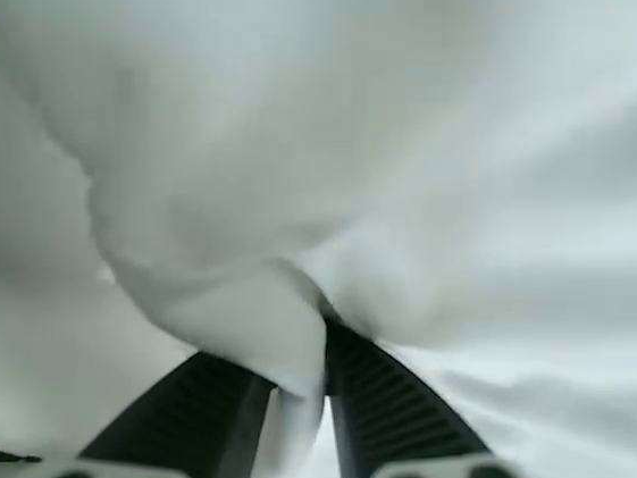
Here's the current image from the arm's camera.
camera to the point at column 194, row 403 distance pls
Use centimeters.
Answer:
It's 9.5 centimeters away.
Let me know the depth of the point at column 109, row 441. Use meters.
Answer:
Roughly 0.086 meters from the viewpoint.
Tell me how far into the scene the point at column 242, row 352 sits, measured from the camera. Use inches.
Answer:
About 4.6 inches from the camera.
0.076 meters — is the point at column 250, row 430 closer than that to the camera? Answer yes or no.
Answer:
No
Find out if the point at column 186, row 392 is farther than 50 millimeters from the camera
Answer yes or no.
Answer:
Yes
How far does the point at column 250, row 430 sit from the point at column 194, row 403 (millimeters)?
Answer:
It comes to 14 millimeters.
